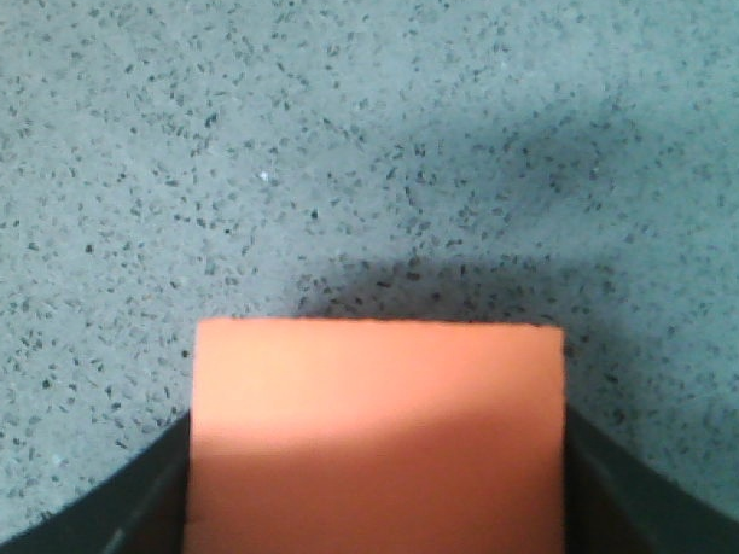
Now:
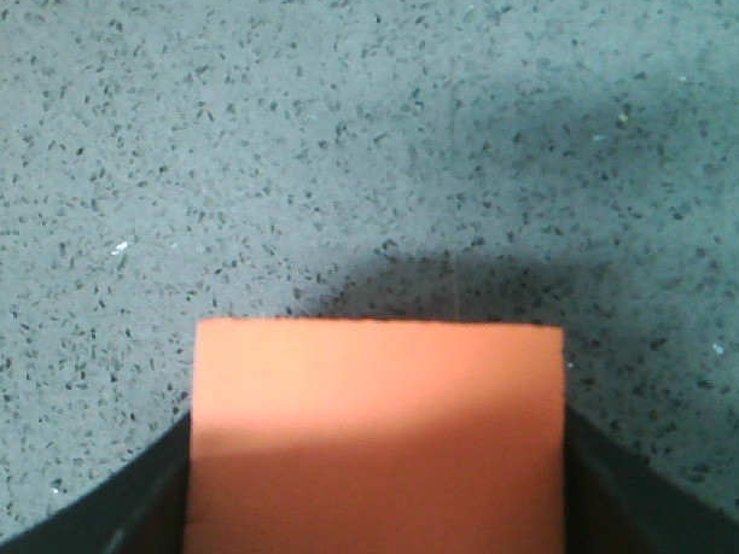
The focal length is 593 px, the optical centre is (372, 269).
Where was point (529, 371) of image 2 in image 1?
moved
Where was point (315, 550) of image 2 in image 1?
moved
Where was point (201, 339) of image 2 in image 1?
moved
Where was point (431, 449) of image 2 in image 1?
moved
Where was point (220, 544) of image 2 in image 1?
on the gripper
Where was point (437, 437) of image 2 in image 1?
moved
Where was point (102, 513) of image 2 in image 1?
on the gripper
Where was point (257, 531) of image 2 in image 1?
on the gripper
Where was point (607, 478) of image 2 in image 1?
on the gripper
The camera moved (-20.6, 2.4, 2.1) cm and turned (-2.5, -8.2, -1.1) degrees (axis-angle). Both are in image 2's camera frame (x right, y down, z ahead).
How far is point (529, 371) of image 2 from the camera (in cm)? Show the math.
Match in image 1: it moved, so can't triangulate
Depth ~ 9.2 cm
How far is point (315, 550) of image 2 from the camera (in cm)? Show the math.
Match in image 1: it moved, so can't triangulate
Depth ~ 8.5 cm
